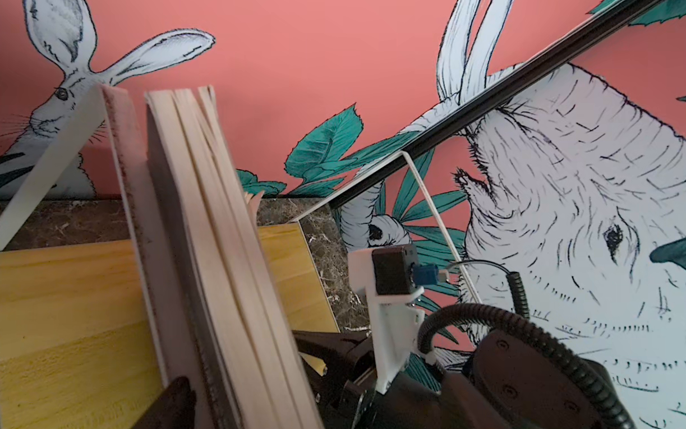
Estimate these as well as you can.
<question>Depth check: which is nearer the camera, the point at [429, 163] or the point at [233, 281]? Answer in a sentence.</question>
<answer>Of the point at [429, 163] and the point at [233, 281], nearest the camera position is the point at [233, 281].</answer>
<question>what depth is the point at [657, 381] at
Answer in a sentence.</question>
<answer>Looking through the camera, the point at [657, 381] is about 68.6 centimetres away.</answer>
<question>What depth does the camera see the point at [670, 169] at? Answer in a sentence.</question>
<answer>The range from the camera to the point at [670, 169] is 66.2 centimetres.</answer>
